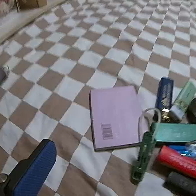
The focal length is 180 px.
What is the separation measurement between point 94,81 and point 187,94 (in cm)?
14.2

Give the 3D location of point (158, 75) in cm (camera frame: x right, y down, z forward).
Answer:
(10.0, -3.7, 27.6)

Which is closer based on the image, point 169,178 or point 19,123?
point 169,178

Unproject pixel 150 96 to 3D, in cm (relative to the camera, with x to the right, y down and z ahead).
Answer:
(7.5, -0.1, 24.4)

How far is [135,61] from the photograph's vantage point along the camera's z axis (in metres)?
0.301

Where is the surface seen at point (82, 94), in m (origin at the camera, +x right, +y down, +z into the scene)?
(-0.022, -0.005, 0.254)

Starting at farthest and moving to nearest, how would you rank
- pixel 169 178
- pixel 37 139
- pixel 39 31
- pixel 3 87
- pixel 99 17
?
pixel 99 17
pixel 39 31
pixel 3 87
pixel 37 139
pixel 169 178

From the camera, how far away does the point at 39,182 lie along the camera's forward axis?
8.9cm

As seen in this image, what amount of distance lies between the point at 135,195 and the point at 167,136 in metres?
0.078

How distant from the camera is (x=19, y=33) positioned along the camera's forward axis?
40.6 centimetres

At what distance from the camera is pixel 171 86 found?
246 millimetres

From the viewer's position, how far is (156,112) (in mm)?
220

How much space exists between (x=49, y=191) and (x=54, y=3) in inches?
21.24

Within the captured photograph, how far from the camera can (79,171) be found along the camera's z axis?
17.9cm

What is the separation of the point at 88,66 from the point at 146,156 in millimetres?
185

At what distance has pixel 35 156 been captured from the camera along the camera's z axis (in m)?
0.092

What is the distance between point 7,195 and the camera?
0.212 ft

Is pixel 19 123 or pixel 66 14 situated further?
pixel 66 14

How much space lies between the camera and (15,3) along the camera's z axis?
0.469 m

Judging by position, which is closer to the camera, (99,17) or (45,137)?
(45,137)

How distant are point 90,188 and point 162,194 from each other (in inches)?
2.90

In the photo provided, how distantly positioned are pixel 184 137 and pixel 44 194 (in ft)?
0.569

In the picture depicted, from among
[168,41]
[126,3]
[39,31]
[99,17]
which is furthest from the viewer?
[126,3]
